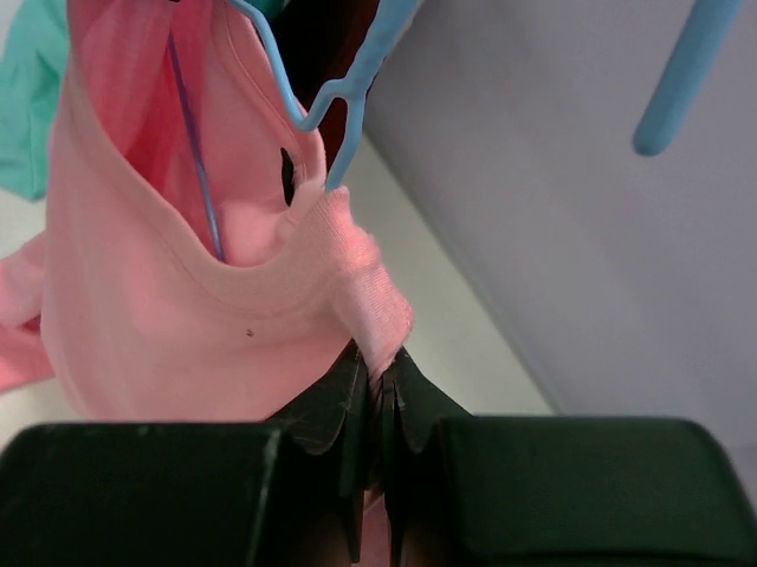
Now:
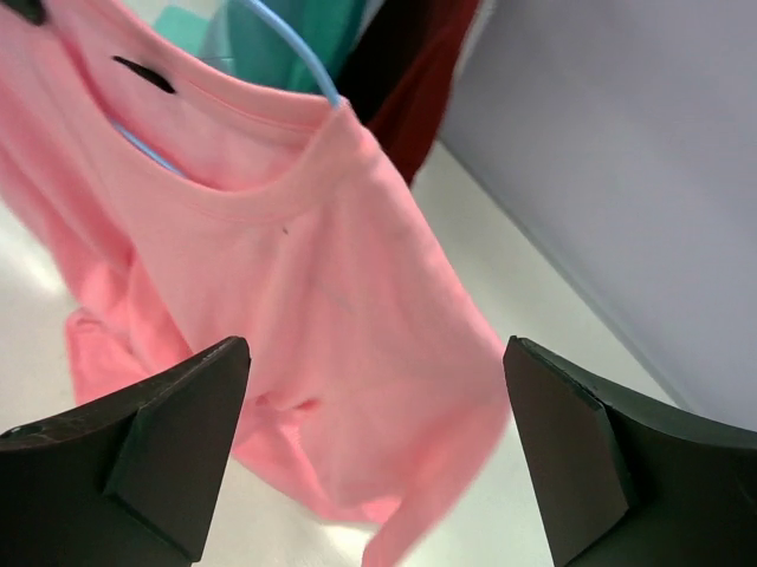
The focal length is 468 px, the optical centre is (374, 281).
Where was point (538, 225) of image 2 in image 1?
[439, 218]
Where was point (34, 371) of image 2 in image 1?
out of view
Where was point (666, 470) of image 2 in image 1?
on the gripper
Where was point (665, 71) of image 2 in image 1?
[555, 106]
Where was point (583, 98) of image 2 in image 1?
[488, 114]
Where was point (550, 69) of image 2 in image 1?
[463, 80]
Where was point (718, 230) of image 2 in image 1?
[579, 248]
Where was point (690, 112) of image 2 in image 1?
[570, 146]
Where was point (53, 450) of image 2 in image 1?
on the gripper
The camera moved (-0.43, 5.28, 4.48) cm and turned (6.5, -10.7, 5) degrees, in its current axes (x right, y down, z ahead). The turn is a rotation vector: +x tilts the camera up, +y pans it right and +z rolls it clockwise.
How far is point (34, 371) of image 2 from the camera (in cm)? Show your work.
Match in image 1: out of view, so can't triangulate
Depth by eye ≈ 42.2 cm
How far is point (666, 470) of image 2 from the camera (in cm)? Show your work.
Match in image 1: it moves with the camera, so can't triangulate
Depth by eye ≈ 6.5 cm
